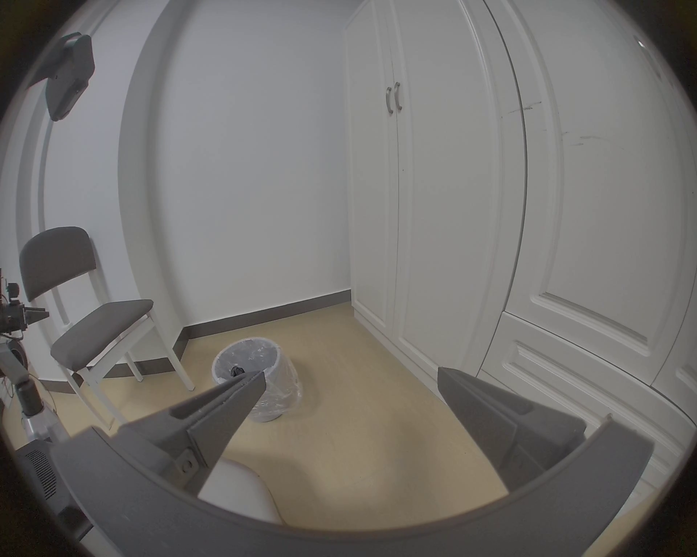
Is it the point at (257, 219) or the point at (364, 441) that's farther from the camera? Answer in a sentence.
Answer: The point at (257, 219) is farther.
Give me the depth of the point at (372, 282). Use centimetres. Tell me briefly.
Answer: Maybe 87.8cm.
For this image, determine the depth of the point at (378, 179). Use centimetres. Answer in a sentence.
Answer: It's 67.1cm away.
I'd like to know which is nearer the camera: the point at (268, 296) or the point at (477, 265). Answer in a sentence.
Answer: The point at (477, 265) is closer.
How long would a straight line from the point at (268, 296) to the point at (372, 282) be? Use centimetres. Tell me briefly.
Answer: Around 65.3cm, point to point.
